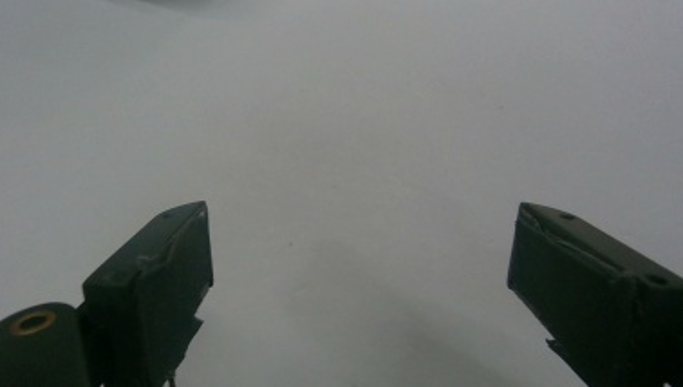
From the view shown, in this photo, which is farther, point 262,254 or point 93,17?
point 93,17

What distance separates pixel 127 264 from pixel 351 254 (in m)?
0.086

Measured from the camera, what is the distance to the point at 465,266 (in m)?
0.141

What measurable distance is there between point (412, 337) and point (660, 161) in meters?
0.135

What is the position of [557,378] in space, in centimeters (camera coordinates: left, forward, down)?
(-6.7, 12.2, 5.7)

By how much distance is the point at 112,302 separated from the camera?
0.205ft

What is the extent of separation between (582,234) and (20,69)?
0.803 ft

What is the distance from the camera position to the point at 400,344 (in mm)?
126

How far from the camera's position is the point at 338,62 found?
0.199m

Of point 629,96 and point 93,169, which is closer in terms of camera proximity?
point 93,169

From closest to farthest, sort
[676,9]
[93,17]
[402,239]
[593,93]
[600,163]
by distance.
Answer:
[402,239], [600,163], [593,93], [93,17], [676,9]

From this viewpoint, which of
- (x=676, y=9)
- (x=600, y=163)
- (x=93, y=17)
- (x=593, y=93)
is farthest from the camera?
(x=676, y=9)

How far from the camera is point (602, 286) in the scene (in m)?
0.069

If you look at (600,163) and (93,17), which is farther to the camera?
(93,17)

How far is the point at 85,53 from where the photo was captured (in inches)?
7.77

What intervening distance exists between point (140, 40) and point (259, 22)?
0.064 m

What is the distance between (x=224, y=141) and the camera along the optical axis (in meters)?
0.168

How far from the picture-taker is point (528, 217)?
89 mm

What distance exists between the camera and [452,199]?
0.513 ft

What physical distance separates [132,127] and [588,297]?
0.577 feet

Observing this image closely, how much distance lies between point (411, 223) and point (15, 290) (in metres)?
0.142

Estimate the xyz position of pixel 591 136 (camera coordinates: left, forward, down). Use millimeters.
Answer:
(-111, 179, -25)

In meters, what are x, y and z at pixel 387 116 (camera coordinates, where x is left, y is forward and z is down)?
(-0.021, 0.180, -0.035)
